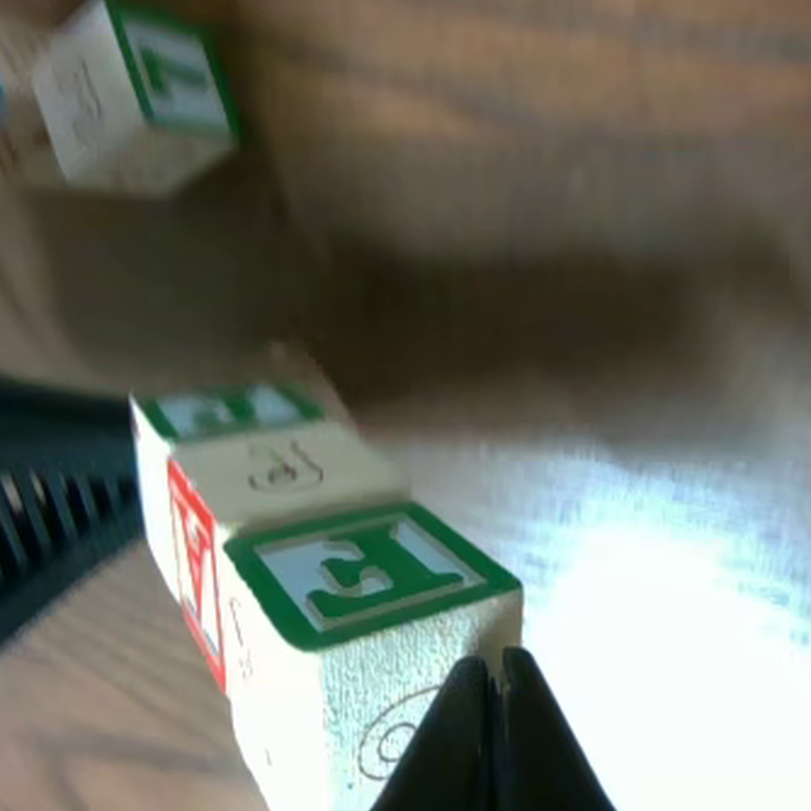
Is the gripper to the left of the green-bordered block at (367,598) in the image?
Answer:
no
